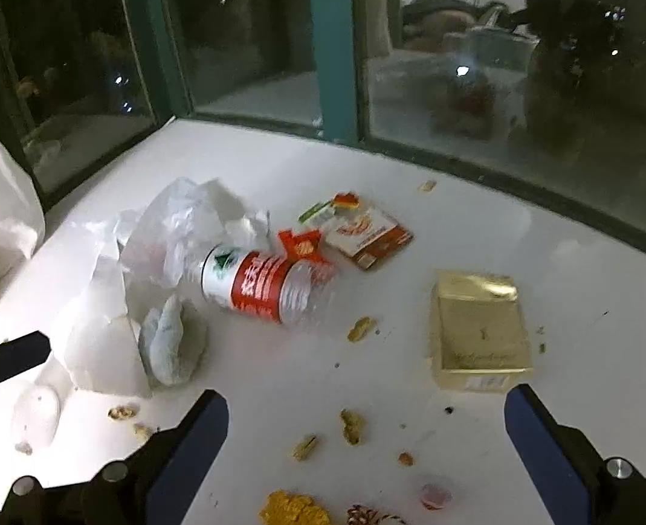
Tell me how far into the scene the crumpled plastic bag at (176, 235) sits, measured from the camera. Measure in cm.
Maybe 37.3 centimeters.
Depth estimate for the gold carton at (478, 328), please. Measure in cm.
Depth: 28.1 centimeters.
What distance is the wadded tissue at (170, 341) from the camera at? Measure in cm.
Maybe 29.8 centimeters.
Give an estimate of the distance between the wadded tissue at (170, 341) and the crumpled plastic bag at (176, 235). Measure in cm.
Best guess: 12.4 centimeters.
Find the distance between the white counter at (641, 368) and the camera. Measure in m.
0.253 meters from the camera.
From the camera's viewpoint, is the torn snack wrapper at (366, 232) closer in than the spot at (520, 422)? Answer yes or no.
No
